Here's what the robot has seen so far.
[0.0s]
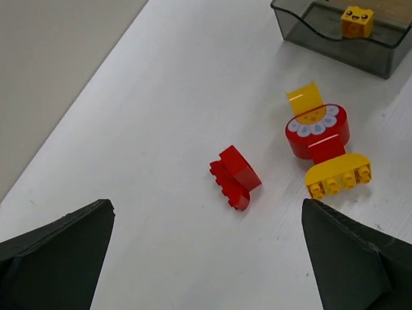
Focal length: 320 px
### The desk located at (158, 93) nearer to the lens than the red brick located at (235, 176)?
no

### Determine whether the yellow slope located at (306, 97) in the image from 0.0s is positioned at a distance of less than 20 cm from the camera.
no

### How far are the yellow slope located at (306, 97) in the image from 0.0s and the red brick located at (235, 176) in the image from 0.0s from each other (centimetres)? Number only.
11.3

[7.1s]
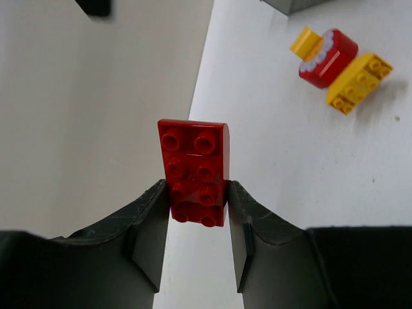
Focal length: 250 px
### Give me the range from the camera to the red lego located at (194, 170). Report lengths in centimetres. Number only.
12.8

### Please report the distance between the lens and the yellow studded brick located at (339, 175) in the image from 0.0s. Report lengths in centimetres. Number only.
29.8

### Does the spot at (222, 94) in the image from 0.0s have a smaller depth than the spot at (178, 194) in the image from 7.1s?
no

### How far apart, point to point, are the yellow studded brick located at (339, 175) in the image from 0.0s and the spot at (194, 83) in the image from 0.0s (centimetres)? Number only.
26.4

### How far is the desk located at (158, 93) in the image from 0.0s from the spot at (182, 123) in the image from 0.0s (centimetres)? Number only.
7.7

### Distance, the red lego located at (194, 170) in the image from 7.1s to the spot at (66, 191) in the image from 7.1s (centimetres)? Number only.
53.1

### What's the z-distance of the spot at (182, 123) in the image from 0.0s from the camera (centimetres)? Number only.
46.3

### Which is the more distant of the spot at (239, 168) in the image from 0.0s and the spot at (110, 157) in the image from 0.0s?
spot at (110, 157) in the image from 0.0s

